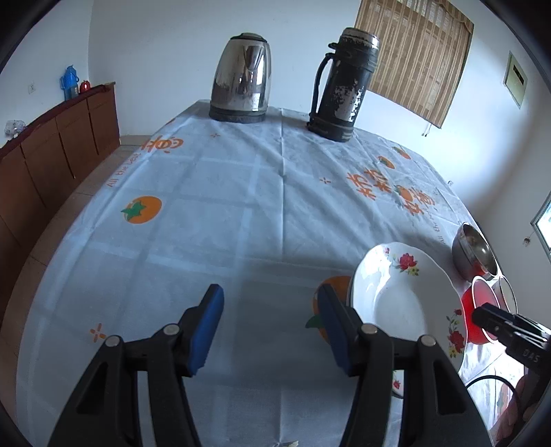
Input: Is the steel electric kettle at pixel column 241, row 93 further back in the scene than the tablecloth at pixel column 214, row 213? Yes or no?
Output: Yes.
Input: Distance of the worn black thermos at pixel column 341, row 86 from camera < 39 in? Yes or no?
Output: Yes.
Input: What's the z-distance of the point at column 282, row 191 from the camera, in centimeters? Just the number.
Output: 30.9
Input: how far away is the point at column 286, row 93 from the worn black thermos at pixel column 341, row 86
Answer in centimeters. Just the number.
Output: 134.7
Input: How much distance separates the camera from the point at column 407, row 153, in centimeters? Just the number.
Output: 65.8
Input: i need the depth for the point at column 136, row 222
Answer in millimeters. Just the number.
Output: 223
